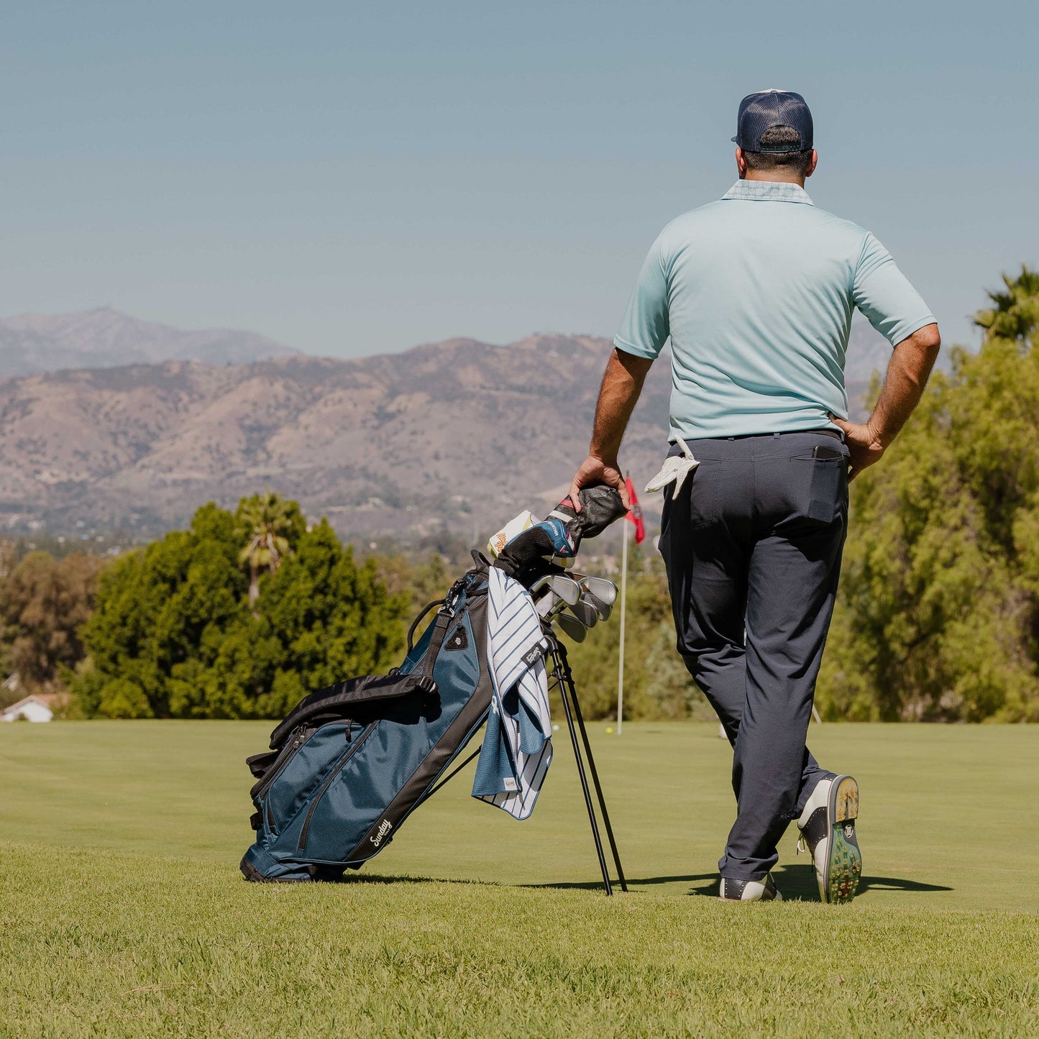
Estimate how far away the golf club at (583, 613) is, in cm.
436.7
